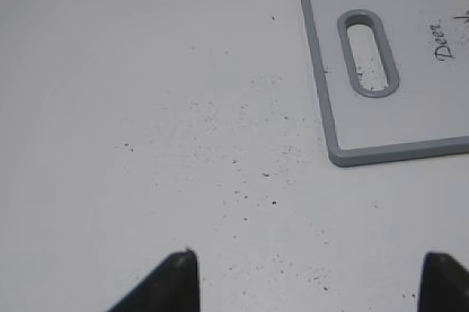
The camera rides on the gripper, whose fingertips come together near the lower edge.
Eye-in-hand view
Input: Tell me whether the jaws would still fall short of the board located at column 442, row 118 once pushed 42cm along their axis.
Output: nope
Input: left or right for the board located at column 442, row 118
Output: right
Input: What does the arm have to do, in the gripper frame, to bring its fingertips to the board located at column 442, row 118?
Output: right by 10.6cm, then down by 5.6cm, then forward by 30.6cm
